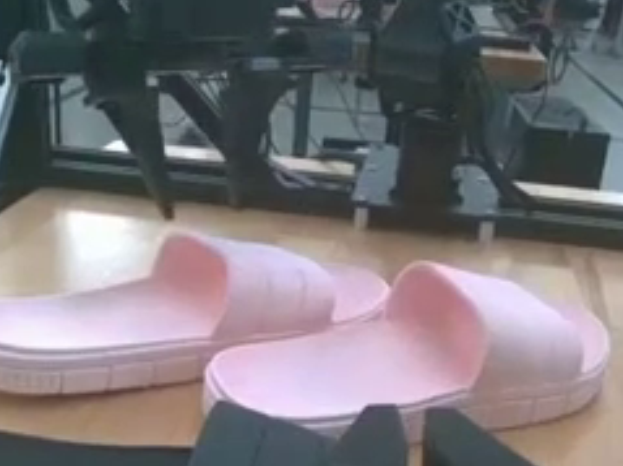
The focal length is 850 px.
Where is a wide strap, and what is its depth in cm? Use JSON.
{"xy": [275, 287], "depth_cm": 47.7}
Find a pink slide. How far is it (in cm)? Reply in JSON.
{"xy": [131, 334], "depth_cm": 45.5}
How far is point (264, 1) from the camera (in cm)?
42.4
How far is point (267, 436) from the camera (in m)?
0.320
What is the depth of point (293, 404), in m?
0.399
